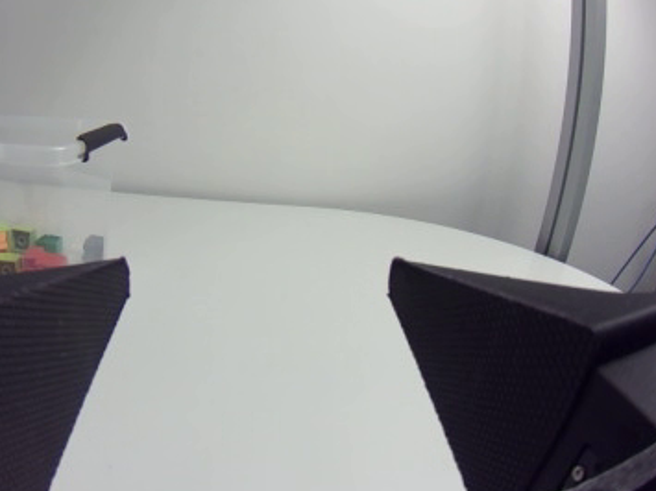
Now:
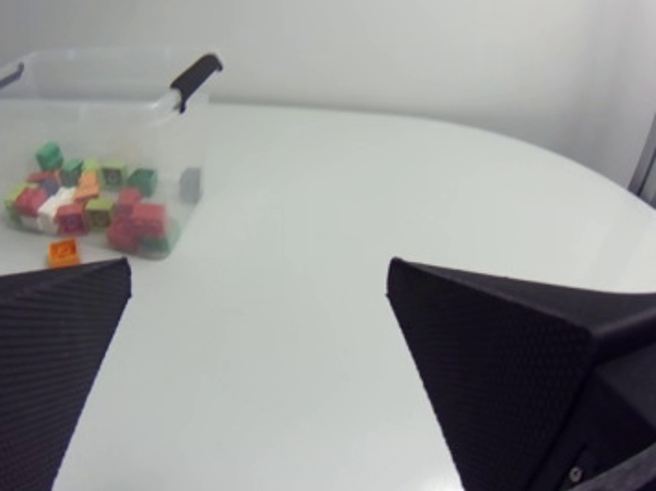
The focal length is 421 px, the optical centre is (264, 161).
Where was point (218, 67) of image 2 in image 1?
[123, 136]
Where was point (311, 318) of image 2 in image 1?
[203, 363]
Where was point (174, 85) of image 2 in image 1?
[80, 138]
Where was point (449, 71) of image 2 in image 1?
[346, 158]
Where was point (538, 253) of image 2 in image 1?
hidden
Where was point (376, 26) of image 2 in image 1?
[275, 118]
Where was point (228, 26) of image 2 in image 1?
[138, 116]
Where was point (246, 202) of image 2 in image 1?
[145, 269]
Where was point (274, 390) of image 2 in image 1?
[165, 423]
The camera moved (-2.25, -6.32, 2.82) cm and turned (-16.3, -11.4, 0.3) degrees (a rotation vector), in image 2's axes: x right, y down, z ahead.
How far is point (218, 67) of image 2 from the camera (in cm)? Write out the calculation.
Same point in image 1: (123, 136)
Lens distortion: small
With the camera's turn undone = (123, 136) rotated by (16.3, 11.4, -0.3) degrees = (206, 15)
Disparity in y = 15 − 67 = -52 px
Pixels from centre = 15 − 161 = -146 px
Depth = (focal length × move down − pixels from centre × move ahead) / disparity = (421 × (-6.32) − (-146) × 2.82) / (-52) = (-2660.72 − (-411.72)) / (-52) = -2249 / (-52) = 43.2 cm
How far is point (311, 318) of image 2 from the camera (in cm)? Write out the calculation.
Same point in image 1: (203, 363)
Lens distortion: too large to triangulate
Depth ≈ 35.5 cm
